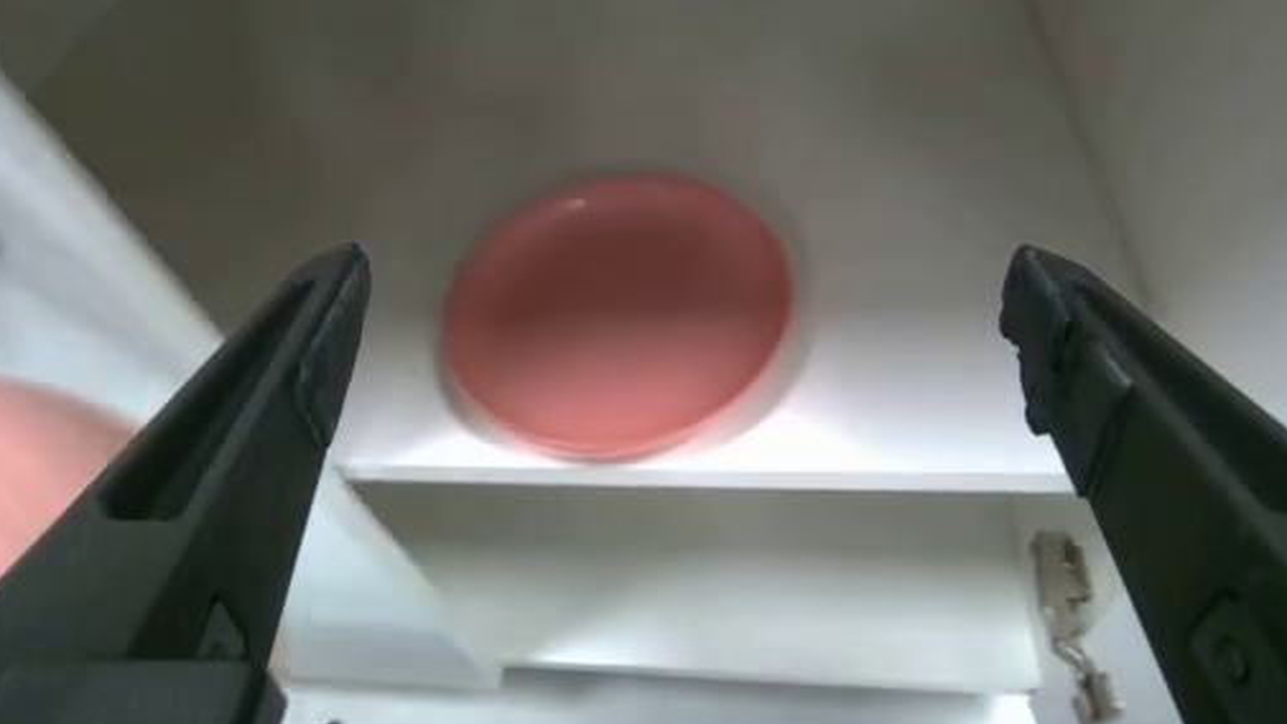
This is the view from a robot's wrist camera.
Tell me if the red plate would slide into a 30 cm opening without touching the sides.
yep
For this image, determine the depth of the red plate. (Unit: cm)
Roughly 39 cm from the viewpoint.
